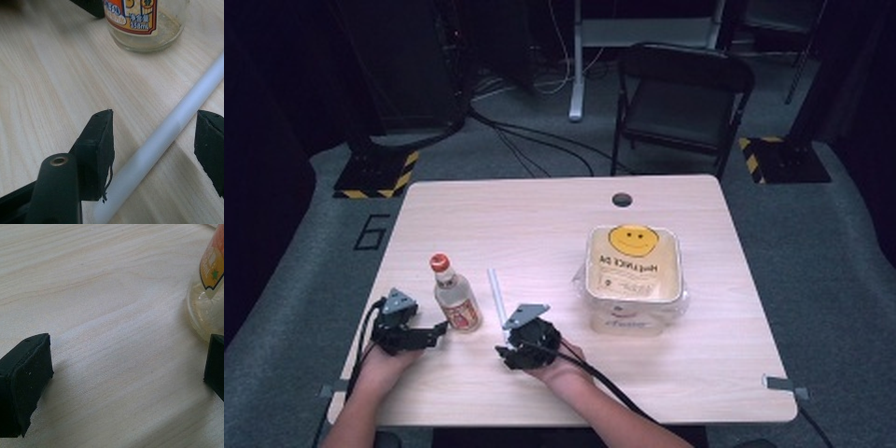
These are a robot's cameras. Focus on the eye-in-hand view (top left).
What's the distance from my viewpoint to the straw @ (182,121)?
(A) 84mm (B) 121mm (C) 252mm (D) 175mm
(B)
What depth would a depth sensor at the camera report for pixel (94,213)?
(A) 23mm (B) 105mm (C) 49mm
(B)
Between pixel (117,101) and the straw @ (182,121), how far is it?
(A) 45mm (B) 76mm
(A)
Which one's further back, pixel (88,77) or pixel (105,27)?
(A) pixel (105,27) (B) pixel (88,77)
(A)
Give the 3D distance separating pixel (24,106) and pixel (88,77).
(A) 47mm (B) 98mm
(A)
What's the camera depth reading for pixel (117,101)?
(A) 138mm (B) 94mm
(A)
